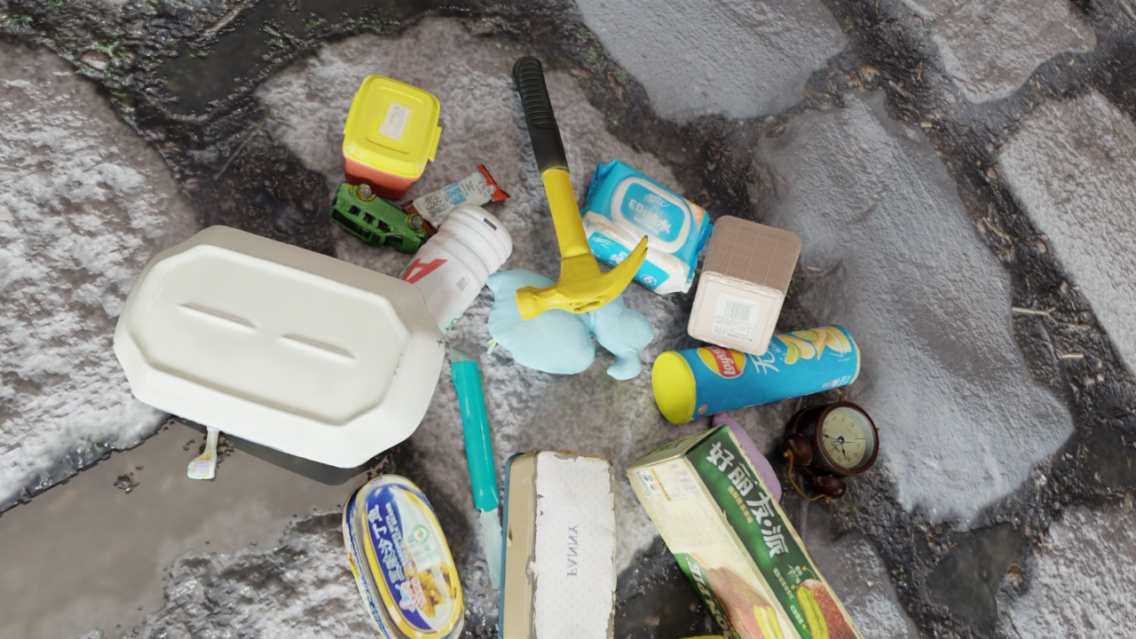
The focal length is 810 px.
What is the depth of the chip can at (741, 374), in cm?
82.4
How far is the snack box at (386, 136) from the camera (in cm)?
74.8
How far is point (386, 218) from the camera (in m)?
0.72
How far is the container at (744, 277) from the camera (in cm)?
80.1
